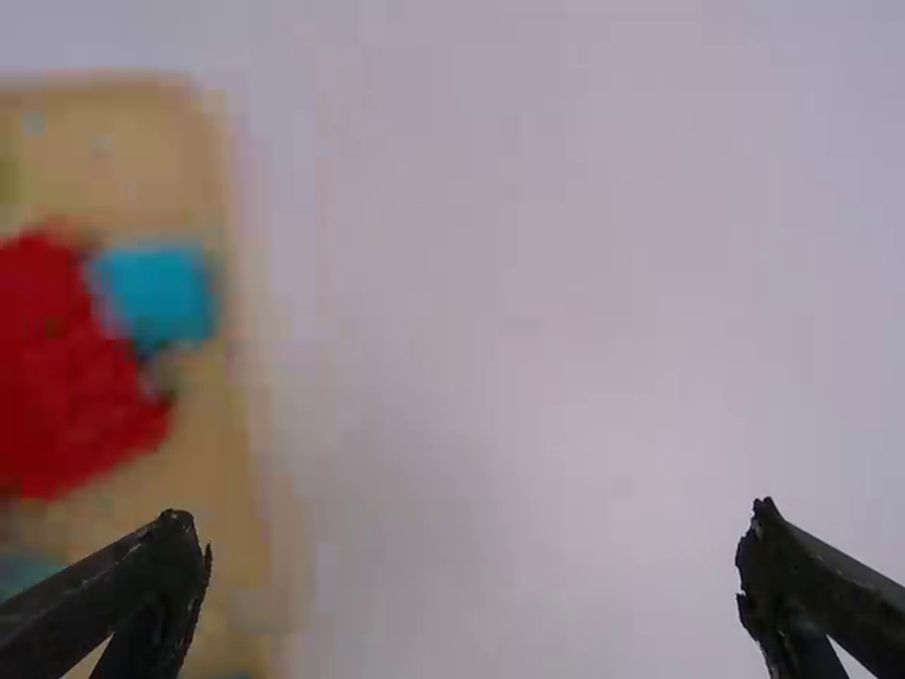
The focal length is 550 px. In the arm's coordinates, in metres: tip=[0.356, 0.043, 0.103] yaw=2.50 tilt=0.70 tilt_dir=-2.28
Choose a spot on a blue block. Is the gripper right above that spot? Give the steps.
Blue block: pixel (156, 296)
Where the gripper would land: (447, 508)
Error right in the picture: about -0.114 m
Error up in the picture: about 0.079 m
Picture right, in the arm's axes = (cos(yaw), sin(yaw)) = (cos(2.50), sin(2.50)) = (-0.801, 0.598)
Picture up, in the arm's axes = (-sin(yaw), cos(yaw)) = (-0.598, -0.801)
Move = error right * picture right + error up * picture up = -0.114 * (-0.801, 0.598) + 0.079 * (-0.598, -0.801) = (0.044, -0.131) m
Goal = tip + move = (0.356, 0.043) + (0.044, -0.131) = (0.400, -0.088) m
Length of the move = sqrt(0.044^2 + (-0.131)^2) = 0.138 m
Lined up (within 0.02 m)? 0.138 >= 0.02, so no
